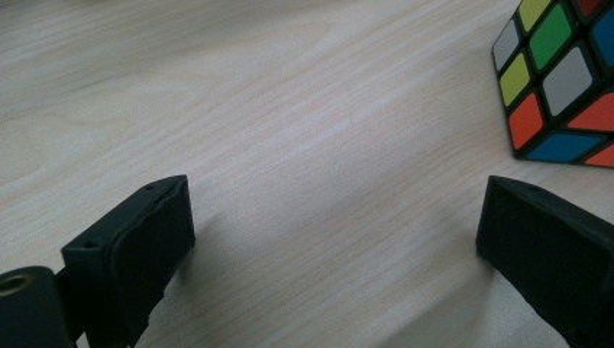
Input: distance from camera to point column 372, row 315 (centimetres)? Round it. Say it as you would aloud.
Output: Nine centimetres.
Input: Give me the depth of point column 188, row 305. Use centimetres. Round it. Say it as you would aloud.
Output: Nine centimetres.
Input: what depth is the cube located at column 556, row 80 at
Use centimetres. Round it. Say it as you would aloud.
Output: Nine centimetres.
